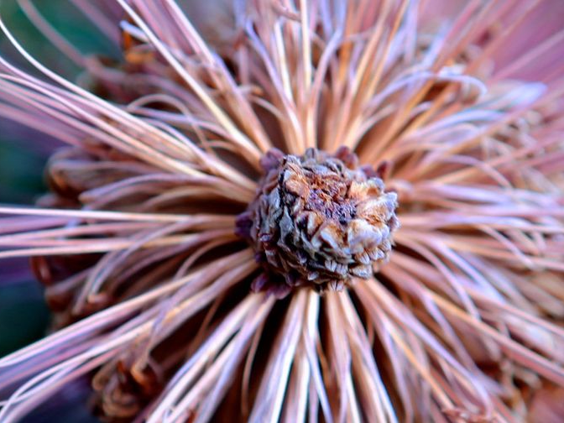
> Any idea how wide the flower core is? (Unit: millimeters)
15
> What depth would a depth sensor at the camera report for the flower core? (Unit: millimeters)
102
